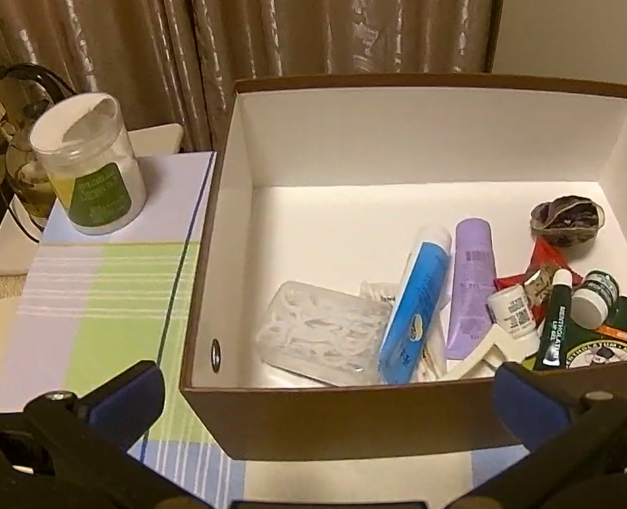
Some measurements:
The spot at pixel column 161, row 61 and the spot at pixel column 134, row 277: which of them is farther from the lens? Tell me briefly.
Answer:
The spot at pixel column 161, row 61 is further.
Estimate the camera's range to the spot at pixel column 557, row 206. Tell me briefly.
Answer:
Around 14 inches.
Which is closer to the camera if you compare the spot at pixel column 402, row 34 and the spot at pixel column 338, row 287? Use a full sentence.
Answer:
The spot at pixel column 338, row 287 is the nearer one.
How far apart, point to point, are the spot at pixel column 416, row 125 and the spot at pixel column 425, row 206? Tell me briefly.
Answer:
Close to 3 inches.
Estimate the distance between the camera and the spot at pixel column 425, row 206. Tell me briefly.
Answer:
That's 17 inches.
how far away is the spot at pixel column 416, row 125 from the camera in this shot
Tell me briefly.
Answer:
15 inches from the camera.
